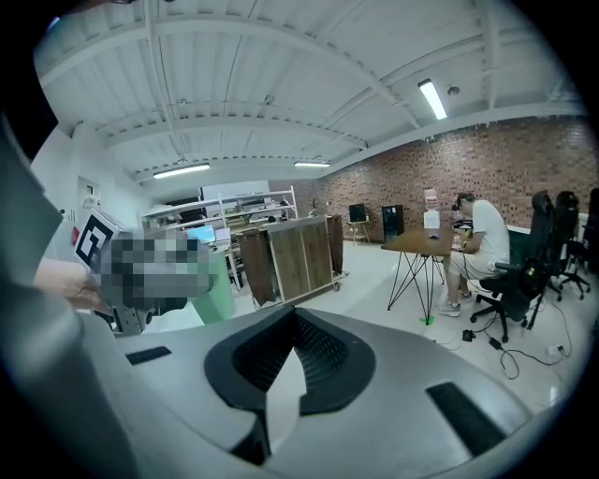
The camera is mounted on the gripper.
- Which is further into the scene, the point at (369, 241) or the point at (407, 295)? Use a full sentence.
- Given the point at (369, 241) and the point at (407, 295), the farther one from the lens is the point at (369, 241).
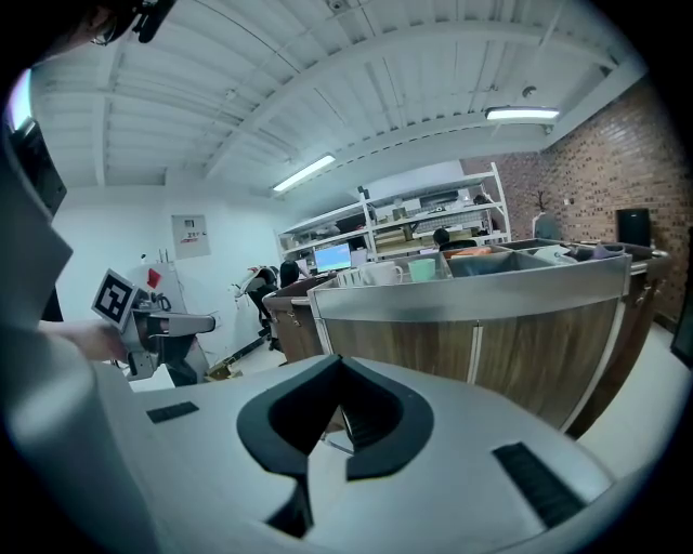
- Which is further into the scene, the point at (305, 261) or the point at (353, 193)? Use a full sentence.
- Given the point at (305, 261) and the point at (353, 193), the farther one from the lens is the point at (353, 193).
